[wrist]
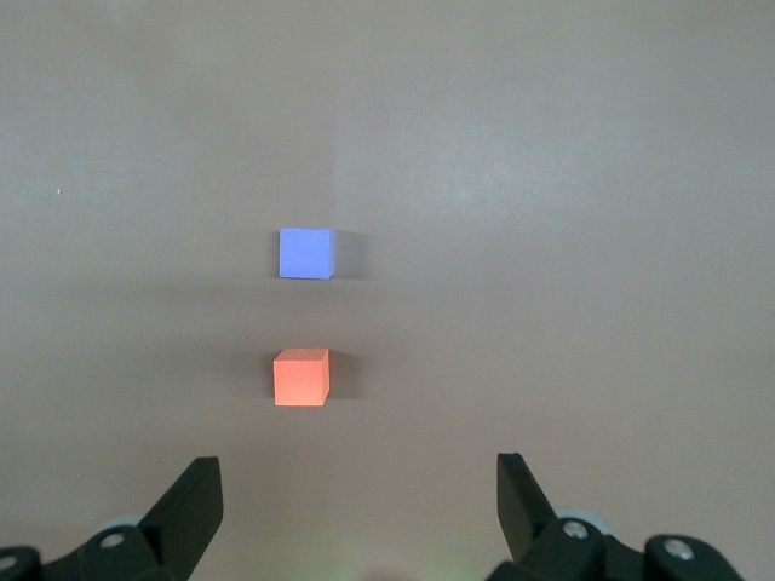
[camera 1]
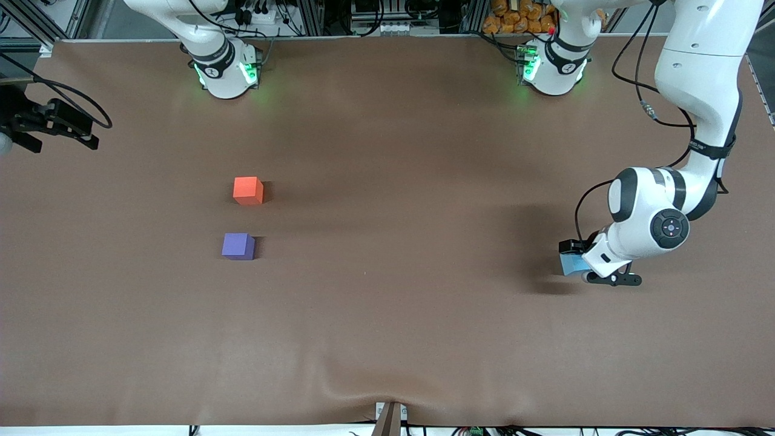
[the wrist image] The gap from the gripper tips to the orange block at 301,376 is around 17.5 in.
